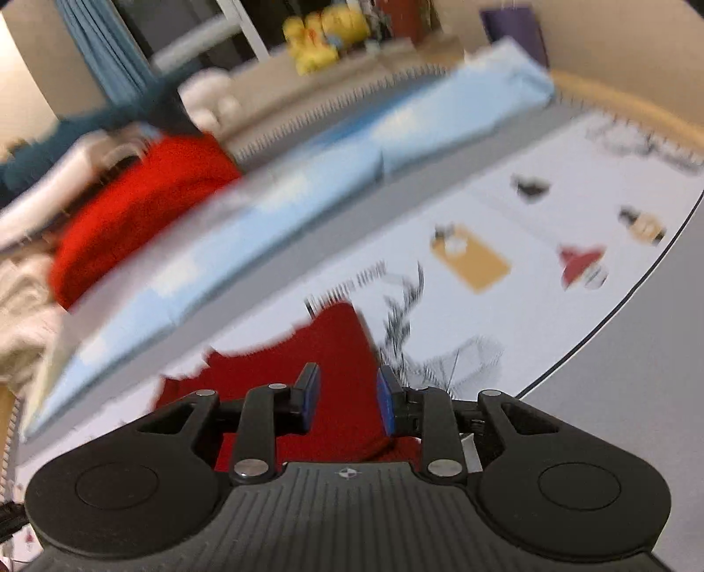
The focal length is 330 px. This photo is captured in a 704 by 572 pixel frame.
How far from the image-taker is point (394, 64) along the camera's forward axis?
3.437 ft

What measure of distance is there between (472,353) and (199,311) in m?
0.48

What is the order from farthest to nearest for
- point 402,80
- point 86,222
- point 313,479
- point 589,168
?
1. point 402,80
2. point 86,222
3. point 589,168
4. point 313,479

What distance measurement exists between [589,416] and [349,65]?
1.26 meters

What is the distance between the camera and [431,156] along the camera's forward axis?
0.59m

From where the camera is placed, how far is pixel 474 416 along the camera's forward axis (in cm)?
8.2

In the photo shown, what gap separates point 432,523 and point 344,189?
1.956ft

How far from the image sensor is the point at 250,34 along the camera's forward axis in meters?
1.45

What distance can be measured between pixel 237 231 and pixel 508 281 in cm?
53.2

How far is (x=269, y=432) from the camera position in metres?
0.07

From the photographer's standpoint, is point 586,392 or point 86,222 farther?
point 86,222

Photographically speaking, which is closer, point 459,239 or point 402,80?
point 459,239

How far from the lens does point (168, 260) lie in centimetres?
68.6

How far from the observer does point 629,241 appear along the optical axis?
30.1 centimetres

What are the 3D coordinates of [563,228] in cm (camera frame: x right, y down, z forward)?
(28.1, -8.8, 36.1)

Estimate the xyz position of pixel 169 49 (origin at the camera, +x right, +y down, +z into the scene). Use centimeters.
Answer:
(-105.1, -142.8, 129.9)

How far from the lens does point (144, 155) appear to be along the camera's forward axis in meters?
0.66

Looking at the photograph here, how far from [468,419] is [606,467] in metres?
0.04

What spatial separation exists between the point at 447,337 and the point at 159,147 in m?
0.82

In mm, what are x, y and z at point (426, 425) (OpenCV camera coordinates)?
(19, 32, 74)

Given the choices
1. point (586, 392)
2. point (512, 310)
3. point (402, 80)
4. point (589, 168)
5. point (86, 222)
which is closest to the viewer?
point (586, 392)

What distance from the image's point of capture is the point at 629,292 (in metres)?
0.27

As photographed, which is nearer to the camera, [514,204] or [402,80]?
[514,204]
